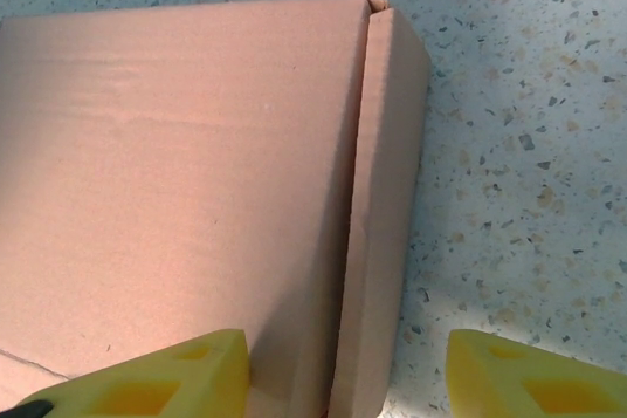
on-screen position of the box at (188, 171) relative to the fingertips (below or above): above
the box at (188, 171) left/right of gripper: left
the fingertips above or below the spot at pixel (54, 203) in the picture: below
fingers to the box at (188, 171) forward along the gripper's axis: 3.5 cm
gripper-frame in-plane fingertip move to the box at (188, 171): left 3.9 cm and up 2.4 cm
